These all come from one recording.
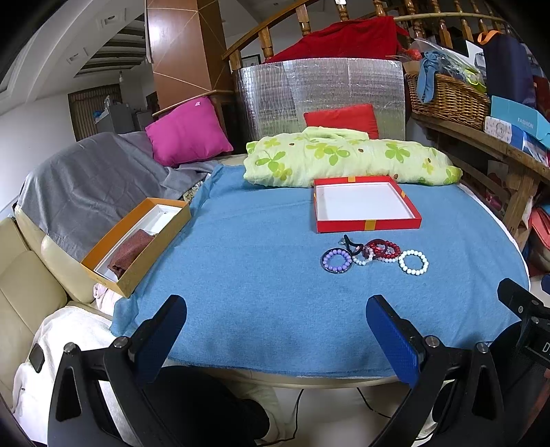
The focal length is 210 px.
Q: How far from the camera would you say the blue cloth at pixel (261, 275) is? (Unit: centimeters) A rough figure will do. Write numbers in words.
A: Forty centimetres.
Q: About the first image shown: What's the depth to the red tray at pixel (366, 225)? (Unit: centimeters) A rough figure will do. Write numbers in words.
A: Forty-three centimetres.
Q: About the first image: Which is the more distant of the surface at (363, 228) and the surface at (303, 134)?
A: The surface at (303, 134).
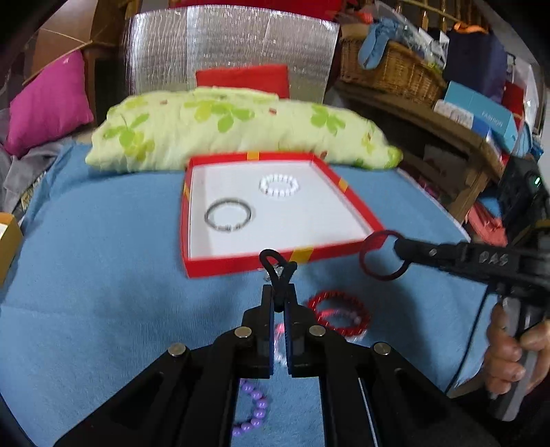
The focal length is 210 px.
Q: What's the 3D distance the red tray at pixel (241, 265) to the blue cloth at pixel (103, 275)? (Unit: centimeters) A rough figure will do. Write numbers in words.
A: Seventeen centimetres.
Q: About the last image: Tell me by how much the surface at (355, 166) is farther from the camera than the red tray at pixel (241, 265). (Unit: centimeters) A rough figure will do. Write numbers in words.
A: Twenty-nine centimetres.
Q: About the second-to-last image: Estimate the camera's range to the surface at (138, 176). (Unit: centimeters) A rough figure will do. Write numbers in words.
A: Seventy centimetres.
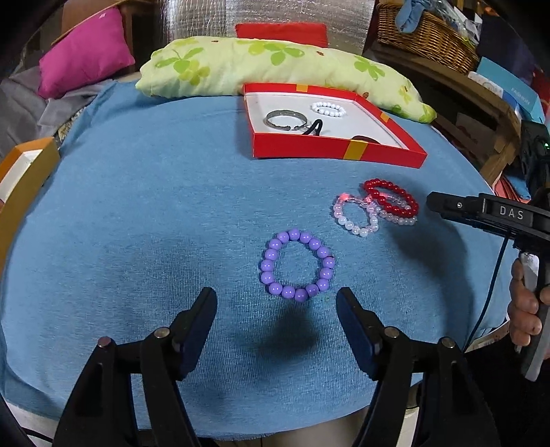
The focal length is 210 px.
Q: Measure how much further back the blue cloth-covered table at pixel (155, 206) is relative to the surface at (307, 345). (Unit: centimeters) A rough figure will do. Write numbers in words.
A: Five centimetres.
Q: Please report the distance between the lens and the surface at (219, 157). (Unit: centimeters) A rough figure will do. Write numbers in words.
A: Twenty-two centimetres.
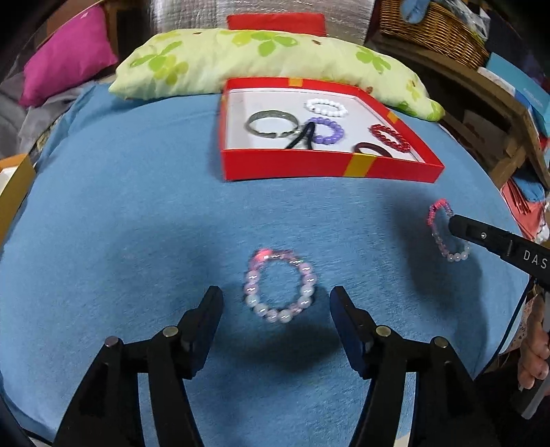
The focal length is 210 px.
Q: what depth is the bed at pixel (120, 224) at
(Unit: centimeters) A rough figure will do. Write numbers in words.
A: Fourteen centimetres.
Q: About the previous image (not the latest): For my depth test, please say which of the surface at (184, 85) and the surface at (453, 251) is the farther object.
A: The surface at (184, 85).
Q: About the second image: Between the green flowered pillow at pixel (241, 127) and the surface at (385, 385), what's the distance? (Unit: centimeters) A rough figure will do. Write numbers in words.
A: Forty-one centimetres.
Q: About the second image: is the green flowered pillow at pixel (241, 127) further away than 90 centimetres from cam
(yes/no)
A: No.
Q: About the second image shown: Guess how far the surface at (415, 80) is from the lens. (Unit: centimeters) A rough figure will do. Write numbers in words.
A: Forty-six centimetres.
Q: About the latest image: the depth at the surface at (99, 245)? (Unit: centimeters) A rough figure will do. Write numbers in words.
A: Thirteen centimetres.
